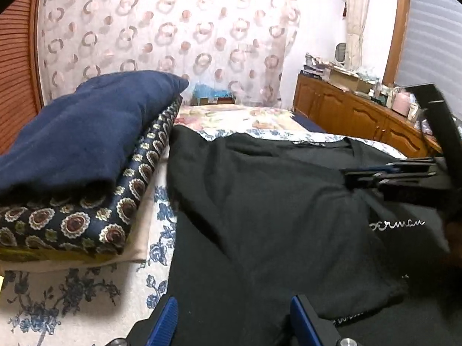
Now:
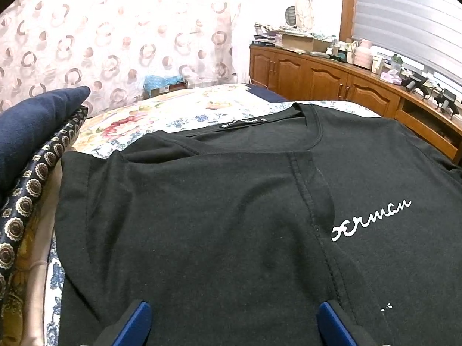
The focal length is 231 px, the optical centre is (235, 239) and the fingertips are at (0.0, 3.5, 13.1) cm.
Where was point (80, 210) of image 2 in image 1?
[195, 170]
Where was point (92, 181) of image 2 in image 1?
[201, 153]
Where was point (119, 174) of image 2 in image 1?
[223, 154]
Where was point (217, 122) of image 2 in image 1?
[287, 138]
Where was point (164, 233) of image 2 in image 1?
[261, 201]
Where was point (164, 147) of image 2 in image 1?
[255, 145]
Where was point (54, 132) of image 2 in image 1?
[167, 106]
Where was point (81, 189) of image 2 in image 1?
[194, 155]
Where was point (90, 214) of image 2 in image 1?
[204, 174]
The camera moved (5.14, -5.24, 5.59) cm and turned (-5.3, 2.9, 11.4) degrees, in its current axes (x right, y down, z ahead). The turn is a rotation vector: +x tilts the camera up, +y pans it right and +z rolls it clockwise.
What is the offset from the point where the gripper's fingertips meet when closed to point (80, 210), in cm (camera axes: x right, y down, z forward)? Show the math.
Match in image 1: (195, 170)
Lens distortion: too large to triangulate
Depth ≈ 13.9 cm
Right of the camera ≈ -11.3 cm
Down from the camera ≈ -2.1 cm
From the fingertips = (right, down, depth) − fingertips = (-11.3, -2.1, 13.9) − (0.0, 3.5, 13.1) = (-11.3, -5.6, 0.8) cm
Would the fingertips close on that exact spot? no
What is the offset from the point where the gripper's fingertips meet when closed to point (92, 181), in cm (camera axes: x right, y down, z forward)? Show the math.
Match in image 1: (201, 153)
Lens distortion: too large to triangulate
Depth ≈ 15.8 cm
Right of the camera ≈ -11.7 cm
Down from the camera ≈ -4.7 cm
From the fingertips = (right, down, depth) − fingertips = (-11.7, -4.7, 15.8) − (0.0, 3.5, 13.1) = (-11.7, -8.2, 2.7) cm
Would the fingertips close on that exact spot? no
